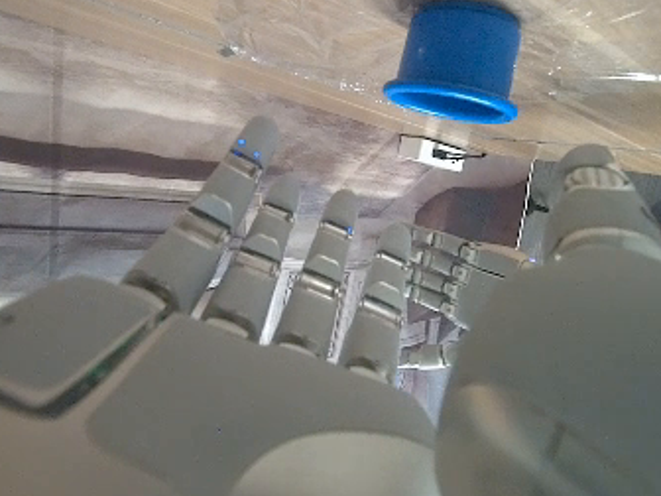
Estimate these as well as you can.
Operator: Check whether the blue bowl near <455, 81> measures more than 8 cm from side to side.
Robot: No
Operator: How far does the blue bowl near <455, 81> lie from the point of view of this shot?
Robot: 23.2 cm
